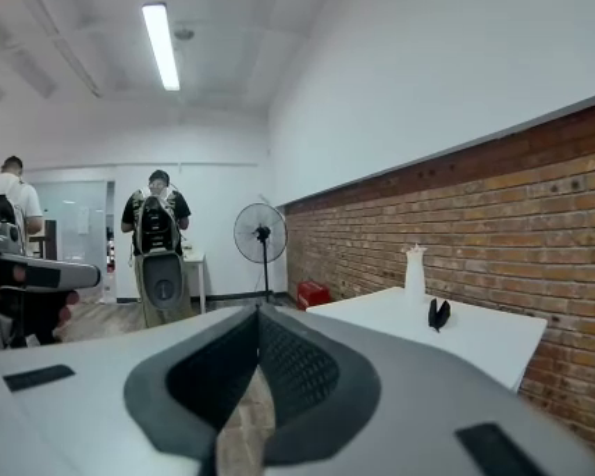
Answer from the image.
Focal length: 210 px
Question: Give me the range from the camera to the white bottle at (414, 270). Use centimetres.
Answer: 95.9 centimetres

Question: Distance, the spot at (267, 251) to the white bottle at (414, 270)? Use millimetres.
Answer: 2314 millimetres

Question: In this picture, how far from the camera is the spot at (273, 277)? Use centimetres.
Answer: 323.4 centimetres

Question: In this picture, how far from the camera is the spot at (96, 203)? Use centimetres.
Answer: 233.7 centimetres

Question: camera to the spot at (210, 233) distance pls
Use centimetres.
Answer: 289.9 centimetres

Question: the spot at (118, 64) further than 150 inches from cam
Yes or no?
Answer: no

